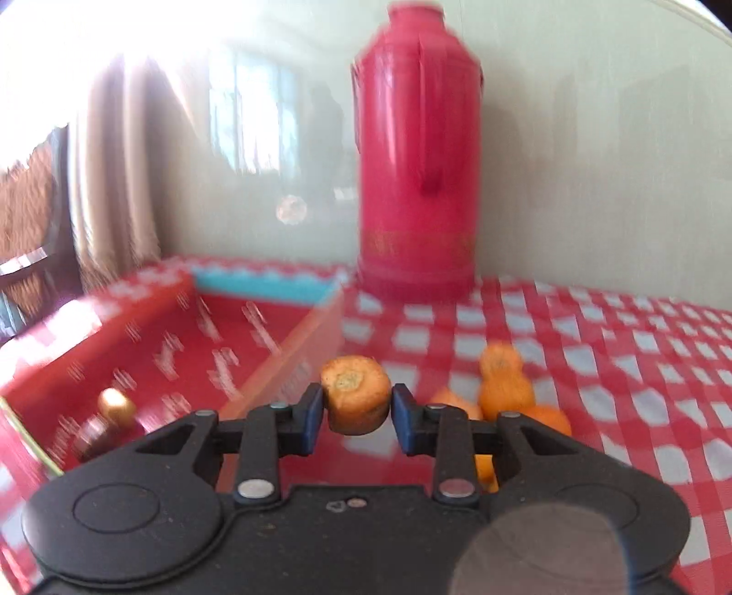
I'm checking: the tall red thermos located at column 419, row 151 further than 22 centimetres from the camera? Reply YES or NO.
YES.
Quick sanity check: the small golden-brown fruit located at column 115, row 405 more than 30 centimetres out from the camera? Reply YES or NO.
NO.
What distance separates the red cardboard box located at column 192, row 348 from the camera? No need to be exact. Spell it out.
Twenty-nine centimetres.
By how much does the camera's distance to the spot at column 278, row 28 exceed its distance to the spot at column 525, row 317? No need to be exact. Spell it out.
Eight centimetres.
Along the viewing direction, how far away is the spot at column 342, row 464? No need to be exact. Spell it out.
Eighteen centimetres.
